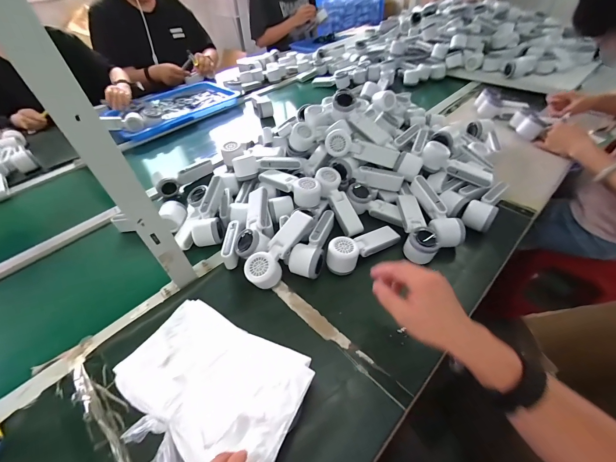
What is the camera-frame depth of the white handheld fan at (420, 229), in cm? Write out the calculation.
Edge pixels: (411, 194), (420, 264)
True span across the view ~ 15.0 cm
Span in the image = sqrt((420 - 411)**2 + (264 - 194)**2) = 71 px
Focal length ~ 280 px
Distance = focal length * true span / span in the image = 280 * 15.0 / 71 = 59.2 cm
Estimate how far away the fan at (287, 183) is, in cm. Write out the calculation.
Edge pixels: (258, 179), (321, 192)
True span across the view ~ 14.9 cm
Span in the image = sqrt((321 - 258)**2 + (192 - 179)**2) = 64 px
Distance = focal length * true span / span in the image = 280 * 14.9 / 64 = 65.2 cm
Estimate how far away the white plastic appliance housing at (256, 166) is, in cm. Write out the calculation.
Edge pixels: (234, 173), (302, 159)
True span across the view ~ 17.3 cm
Span in the image = sqrt((302 - 234)**2 + (173 - 159)**2) = 69 px
Distance = focal length * true span / span in the image = 280 * 17.3 / 69 = 70.2 cm
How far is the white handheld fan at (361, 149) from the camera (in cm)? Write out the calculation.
Edge pixels: (325, 138), (394, 165)
True span across the view ~ 17.3 cm
Span in the image = sqrt((394 - 325)**2 + (165 - 138)**2) = 74 px
Distance = focal length * true span / span in the image = 280 * 17.3 / 74 = 65.5 cm
